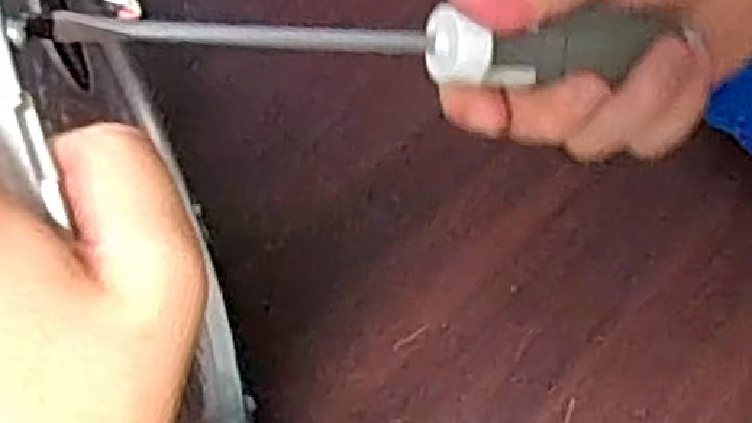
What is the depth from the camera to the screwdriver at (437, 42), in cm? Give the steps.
Opposite edges: (17, 34), (669, 34)
Actual size parallel to the image plane: about 16.8 cm
Apparent size = 669 - 17 = 652 px
Focal length: about 950 px
Distance = focal length * actual size / apparent size = 950 * 16.8 / 652 = 24.5 cm
